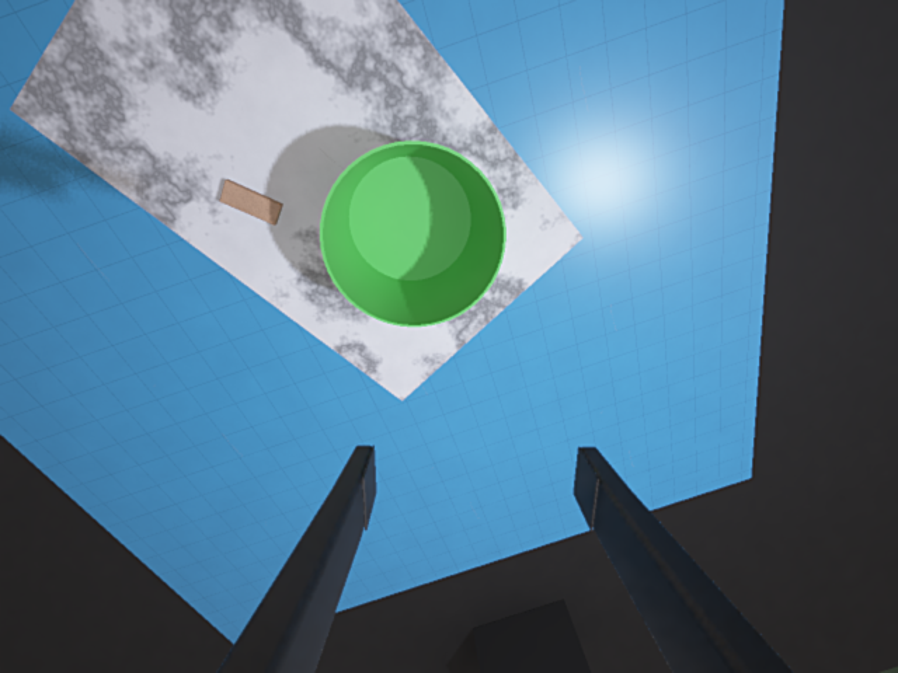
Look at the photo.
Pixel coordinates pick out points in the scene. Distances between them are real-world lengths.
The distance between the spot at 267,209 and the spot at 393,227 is 14.5 centimeters.
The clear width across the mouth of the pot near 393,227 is 18.0 centimeters.
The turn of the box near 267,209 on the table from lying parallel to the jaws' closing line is 26 degrees.
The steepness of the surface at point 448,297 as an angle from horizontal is 83 degrees.
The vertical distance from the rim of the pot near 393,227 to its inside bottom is 10.7 centimeters.
